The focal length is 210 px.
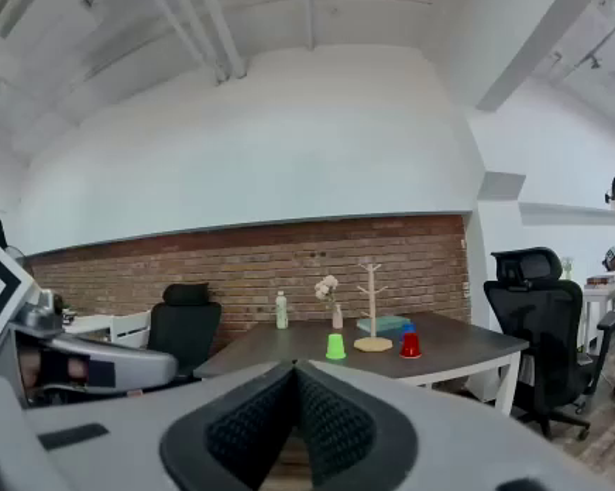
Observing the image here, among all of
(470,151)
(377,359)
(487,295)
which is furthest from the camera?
(470,151)

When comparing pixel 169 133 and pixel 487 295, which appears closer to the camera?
pixel 487 295

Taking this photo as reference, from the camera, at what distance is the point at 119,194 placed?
148.5 cm

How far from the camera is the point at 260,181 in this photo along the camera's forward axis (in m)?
1.40

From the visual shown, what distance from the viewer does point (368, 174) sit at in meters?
1.37

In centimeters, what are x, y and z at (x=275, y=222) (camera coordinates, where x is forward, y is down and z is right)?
(140.6, -15.7, -21.1)

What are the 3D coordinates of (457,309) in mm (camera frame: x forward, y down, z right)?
(1336, 451, 1091)

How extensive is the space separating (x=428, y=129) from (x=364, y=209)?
848 millimetres

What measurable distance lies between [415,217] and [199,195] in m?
1.57

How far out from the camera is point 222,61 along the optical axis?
1438 mm

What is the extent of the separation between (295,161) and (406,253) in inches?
39.15

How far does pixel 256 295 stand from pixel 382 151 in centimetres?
133.8

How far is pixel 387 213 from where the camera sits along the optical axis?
4.409 ft

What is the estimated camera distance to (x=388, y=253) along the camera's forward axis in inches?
56.19

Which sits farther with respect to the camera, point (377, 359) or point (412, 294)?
point (412, 294)

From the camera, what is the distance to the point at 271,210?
53.85 inches

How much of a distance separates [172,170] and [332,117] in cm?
129.7

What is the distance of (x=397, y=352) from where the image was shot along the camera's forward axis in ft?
2.40

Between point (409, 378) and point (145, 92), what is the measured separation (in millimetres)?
3143

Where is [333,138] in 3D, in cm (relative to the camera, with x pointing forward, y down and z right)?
(141.5, -74.9, 18.9)

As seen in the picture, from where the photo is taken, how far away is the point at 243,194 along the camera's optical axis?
54.87 inches

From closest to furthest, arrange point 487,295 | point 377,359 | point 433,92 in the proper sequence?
point 377,359 → point 487,295 → point 433,92
